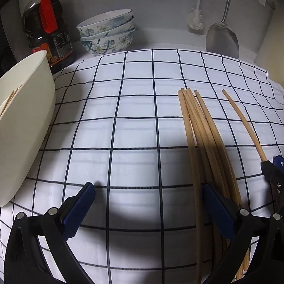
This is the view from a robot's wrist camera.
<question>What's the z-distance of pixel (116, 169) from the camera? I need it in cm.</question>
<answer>12.4 centimeters</answer>
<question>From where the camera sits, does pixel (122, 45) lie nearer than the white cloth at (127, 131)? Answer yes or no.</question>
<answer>no</answer>
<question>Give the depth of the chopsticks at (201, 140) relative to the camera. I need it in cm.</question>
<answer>13.3 centimeters</answer>
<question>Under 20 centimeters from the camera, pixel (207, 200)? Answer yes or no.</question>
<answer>yes</answer>
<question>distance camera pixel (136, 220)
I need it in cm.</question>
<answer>10.1 centimeters</answer>
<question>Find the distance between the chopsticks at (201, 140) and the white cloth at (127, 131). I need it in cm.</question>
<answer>8.0 centimeters</answer>
